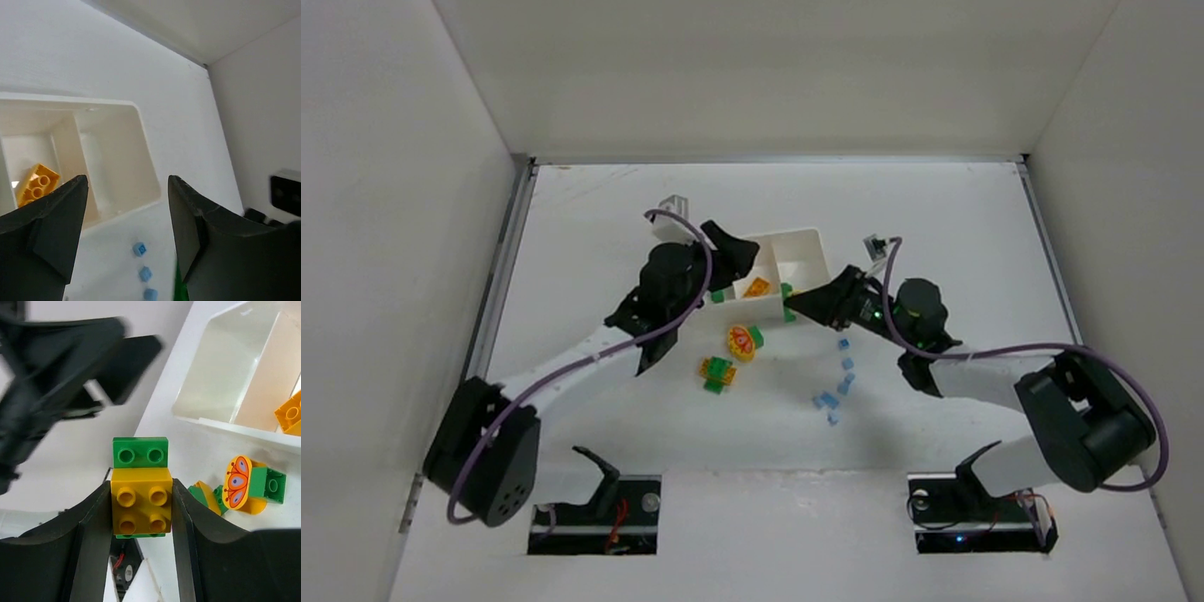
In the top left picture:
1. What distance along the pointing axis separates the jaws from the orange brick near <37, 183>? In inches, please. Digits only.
2.7
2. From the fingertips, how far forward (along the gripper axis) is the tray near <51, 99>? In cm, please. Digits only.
11.7
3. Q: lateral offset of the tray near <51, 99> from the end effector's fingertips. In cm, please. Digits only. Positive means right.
-8.3
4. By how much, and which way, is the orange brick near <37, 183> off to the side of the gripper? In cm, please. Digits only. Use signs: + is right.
-11.2
